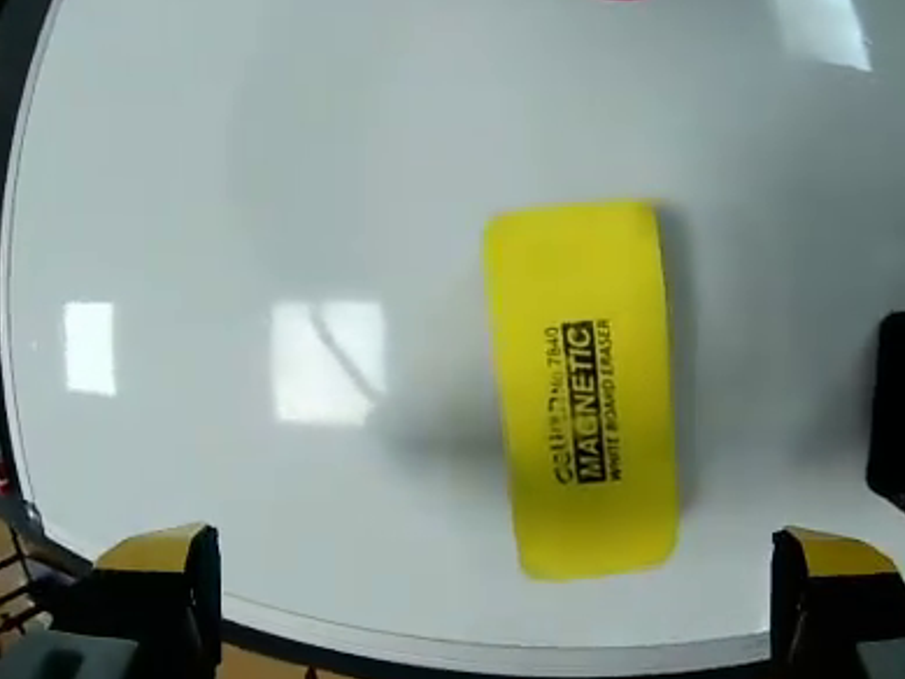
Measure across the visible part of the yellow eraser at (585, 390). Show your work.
True size ~ 4.7 cm
Edges: (502, 398), (671, 382)
Size in pixels = sqrt((671 - 502)**2 + (398 - 382)**2) = 170 px
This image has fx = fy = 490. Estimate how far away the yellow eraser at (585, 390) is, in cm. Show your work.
Depth = focal length * true size / size in pixels = 490 * 4.7 / 170 = 13.5 cm
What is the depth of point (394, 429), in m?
0.165
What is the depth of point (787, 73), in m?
0.143
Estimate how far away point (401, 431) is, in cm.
16.5
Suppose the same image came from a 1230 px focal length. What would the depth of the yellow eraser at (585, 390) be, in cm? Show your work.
Depth = focal length * true size / size in pixels = 1230 * 4.7 / 170 = 34.0 cm
